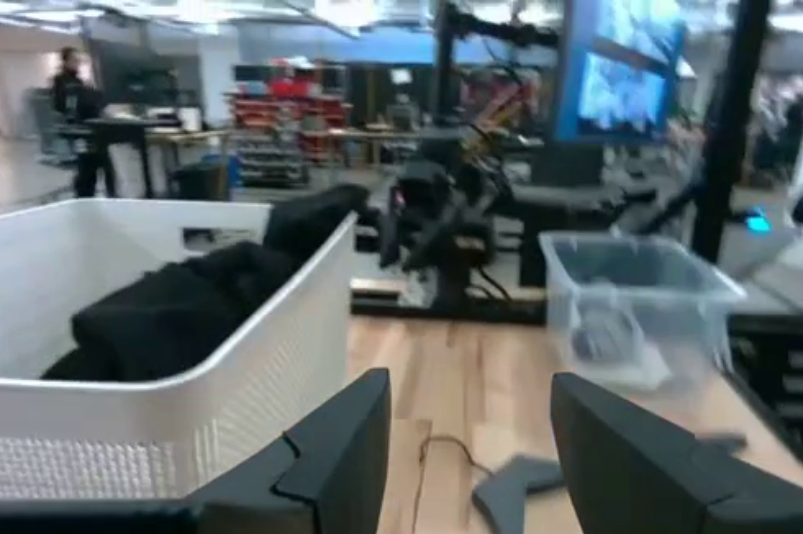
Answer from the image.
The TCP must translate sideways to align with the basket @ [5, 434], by 16.8 centimeters left.
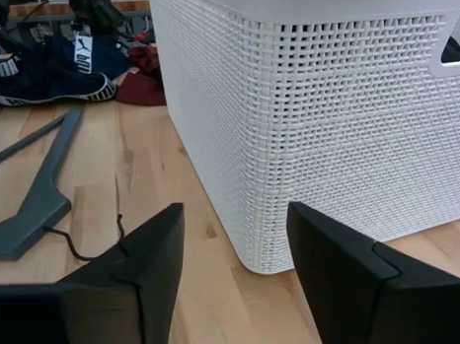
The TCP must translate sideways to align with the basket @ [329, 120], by 5.3 centimeters right.
